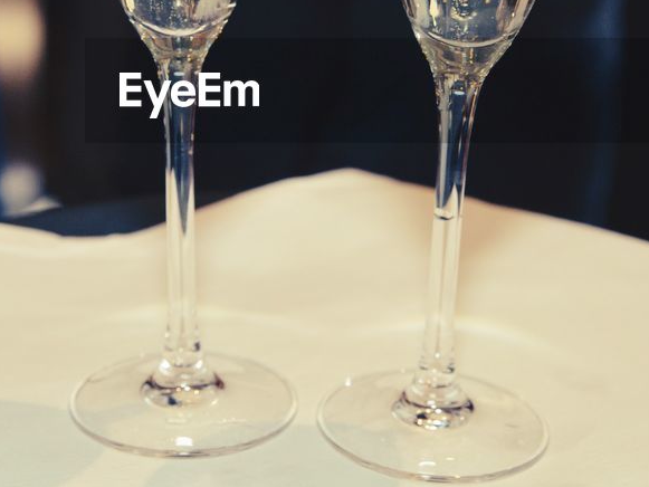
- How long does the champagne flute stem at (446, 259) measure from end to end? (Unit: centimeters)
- 10 centimetres
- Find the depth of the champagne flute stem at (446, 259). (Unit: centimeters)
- 55 centimetres
